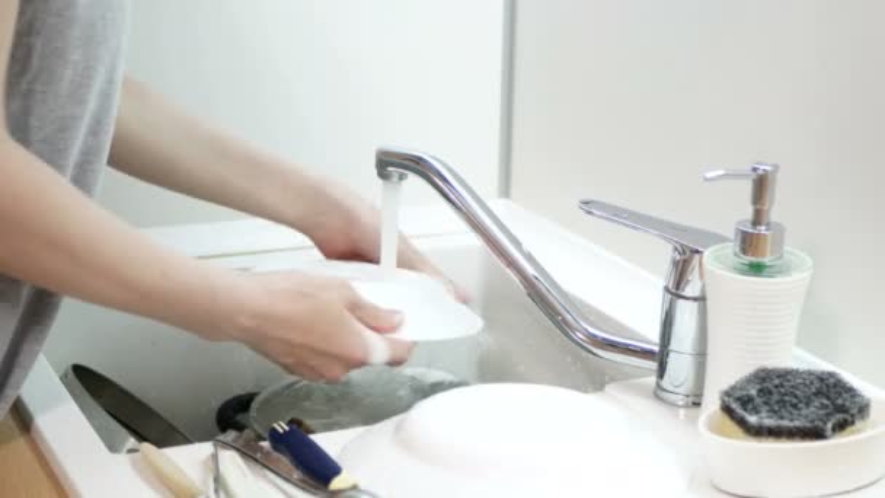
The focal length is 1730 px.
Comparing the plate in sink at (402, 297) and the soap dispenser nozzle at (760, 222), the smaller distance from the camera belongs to the soap dispenser nozzle.
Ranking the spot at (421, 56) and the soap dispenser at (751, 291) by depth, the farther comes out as the spot at (421, 56).
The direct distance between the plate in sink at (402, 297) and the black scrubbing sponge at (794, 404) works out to 0.42 m.
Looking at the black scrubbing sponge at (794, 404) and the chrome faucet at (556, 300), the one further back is the chrome faucet.
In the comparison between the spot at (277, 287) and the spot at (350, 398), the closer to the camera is the spot at (277, 287).
